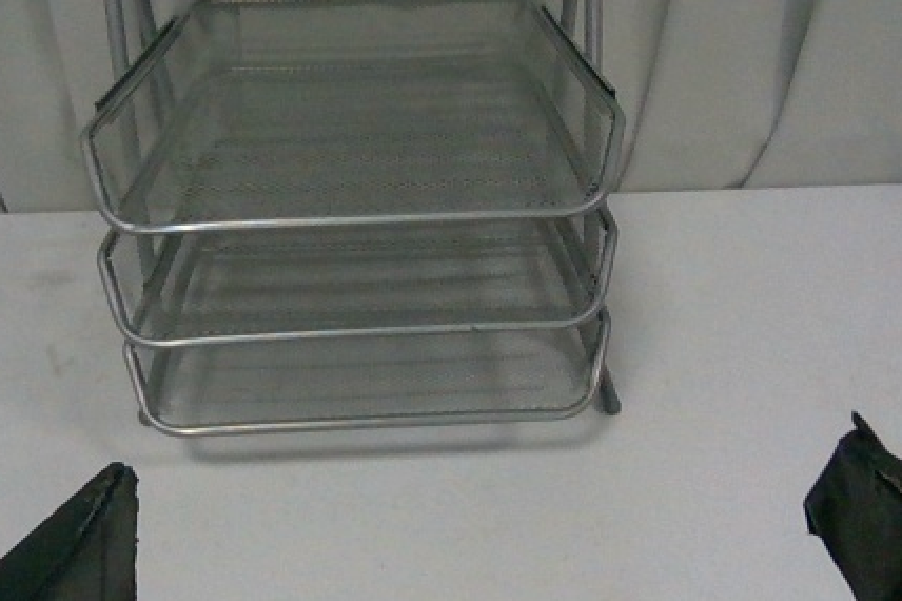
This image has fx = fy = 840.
In the gripper's forward direction, the gap from the tips to the rack at (357, 216) measures 27.6 centimeters.
From the hand's current position, the rack at (357, 216) is to the left.
